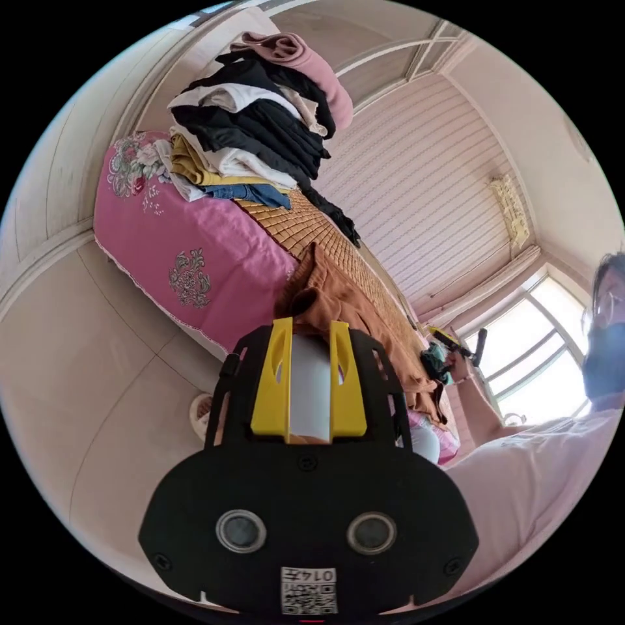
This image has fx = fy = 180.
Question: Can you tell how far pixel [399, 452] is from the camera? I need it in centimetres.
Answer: ~4.7 centimetres

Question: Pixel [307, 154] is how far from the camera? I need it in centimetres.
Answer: ~36.9 centimetres

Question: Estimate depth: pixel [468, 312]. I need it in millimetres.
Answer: ~2428 millimetres

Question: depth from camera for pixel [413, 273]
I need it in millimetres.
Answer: ~2618 millimetres

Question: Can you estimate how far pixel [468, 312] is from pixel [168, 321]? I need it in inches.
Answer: ~144.9 inches

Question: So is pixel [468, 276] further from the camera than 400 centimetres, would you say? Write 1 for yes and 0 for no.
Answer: 0

